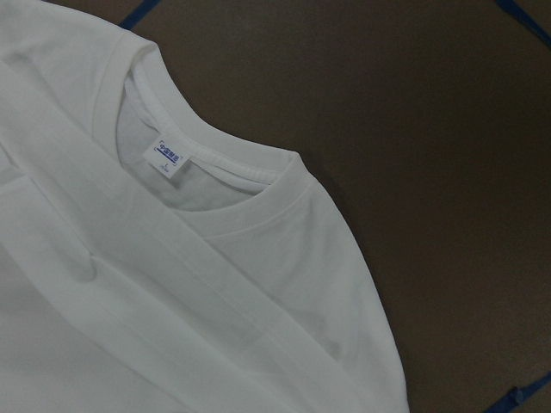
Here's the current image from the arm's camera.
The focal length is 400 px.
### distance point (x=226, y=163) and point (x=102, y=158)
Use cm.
About 9.9 centimeters

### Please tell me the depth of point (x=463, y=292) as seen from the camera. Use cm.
About 27.5 centimeters

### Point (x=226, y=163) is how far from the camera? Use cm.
About 29.9 centimeters

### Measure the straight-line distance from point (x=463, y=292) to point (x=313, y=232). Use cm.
About 11.1 centimeters

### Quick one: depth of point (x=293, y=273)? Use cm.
About 28.9 centimeters

